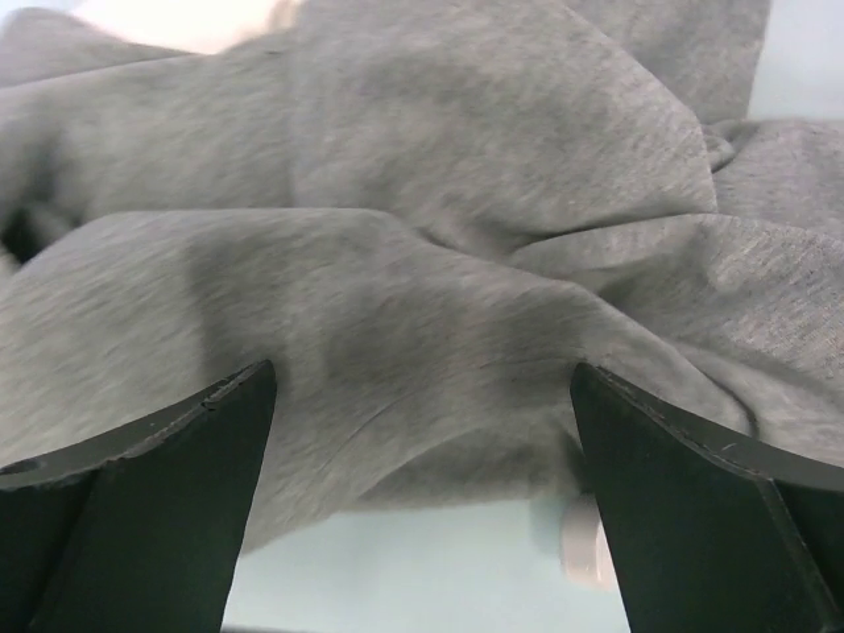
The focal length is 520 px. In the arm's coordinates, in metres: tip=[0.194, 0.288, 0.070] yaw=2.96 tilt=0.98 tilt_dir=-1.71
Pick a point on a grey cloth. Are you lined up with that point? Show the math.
Grey cloth: pixel (431, 205)
Spot straight below the gripper: (423, 378)
Offset right in the image ≈ 0.003 m
Offset up in the image ≈ 0.052 m
Image right, in the arm's axes = (cos(yaw), sin(yaw)) = (cos(2.96), sin(2.96)) = (-0.984, 0.181)
Image up, in the arm's axes = (-sin(yaw), cos(yaw)) = (-0.181, -0.984)
Move = offset right * image right + offset up * image up = 0.003 * (-0.984, 0.181) + 0.052 * (-0.181, -0.984) = (-0.012, -0.051) m
Target = tip + move = (0.194, 0.288) + (-0.012, -0.051) = (0.182, 0.237) m
Distance to move = sqrt((-0.012)^2 + (-0.051)^2) = 0.052 m
Lined up (within 0.02 m)? 0.052 >= 0.02, so no
